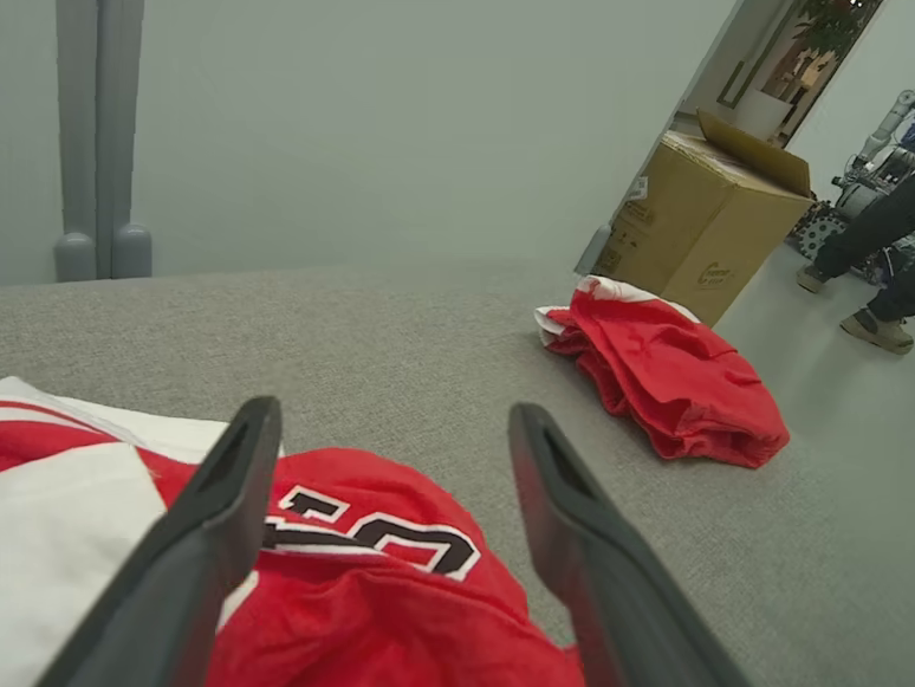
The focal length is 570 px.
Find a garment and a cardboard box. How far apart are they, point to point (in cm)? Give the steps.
Garment: pixel (677, 382), depth ≈ 33.9 cm
Cardboard box: pixel (693, 240), depth ≈ 99.9 cm
Difference across the image ≈ 45.6 cm
Depth difference = 99.9 - 33.9 = 66.0 cm
Total distance = sqrt(difference across the image^2 + depth difference^2) = sqrt(45.6^2 + 66.0^2) = 80.2 cm
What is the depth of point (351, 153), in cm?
67.2
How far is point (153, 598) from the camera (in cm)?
6.8
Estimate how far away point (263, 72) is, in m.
0.56
